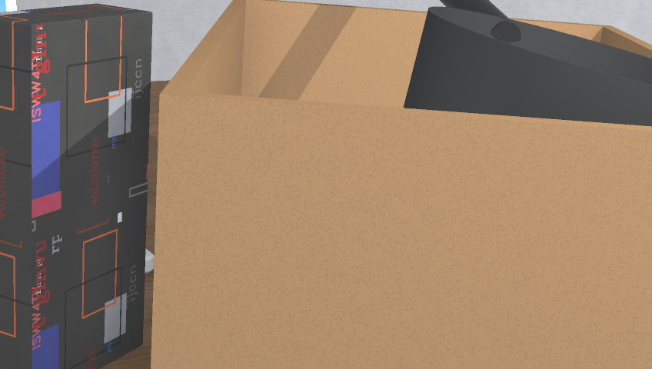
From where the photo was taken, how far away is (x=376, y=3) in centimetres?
323.3

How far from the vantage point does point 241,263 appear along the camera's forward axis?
1.494 feet

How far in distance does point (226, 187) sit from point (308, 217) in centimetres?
3.8

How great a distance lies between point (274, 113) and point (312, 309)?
90mm

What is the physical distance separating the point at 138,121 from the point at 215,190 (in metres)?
0.12

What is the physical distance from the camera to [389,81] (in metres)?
0.83

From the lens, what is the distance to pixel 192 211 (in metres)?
0.45

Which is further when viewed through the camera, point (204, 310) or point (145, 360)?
point (145, 360)

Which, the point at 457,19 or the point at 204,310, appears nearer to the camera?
the point at 204,310

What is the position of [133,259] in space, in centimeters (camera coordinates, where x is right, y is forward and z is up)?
(-10.5, 56.6, -4.1)

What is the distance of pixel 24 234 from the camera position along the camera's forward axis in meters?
0.49

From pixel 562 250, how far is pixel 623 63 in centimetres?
20.4

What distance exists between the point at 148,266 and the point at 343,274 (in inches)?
10.65

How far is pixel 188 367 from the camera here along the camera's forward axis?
1.539 ft

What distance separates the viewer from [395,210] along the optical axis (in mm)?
449

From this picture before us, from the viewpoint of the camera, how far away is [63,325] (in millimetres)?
524

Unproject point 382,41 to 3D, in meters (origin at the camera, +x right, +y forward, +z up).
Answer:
(0.045, 0.820, 0.113)

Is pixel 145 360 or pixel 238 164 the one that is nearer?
pixel 238 164

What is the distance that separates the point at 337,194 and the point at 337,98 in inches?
15.45

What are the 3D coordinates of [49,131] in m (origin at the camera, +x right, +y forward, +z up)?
(-0.130, 0.487, 0.025)

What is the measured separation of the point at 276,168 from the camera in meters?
0.44
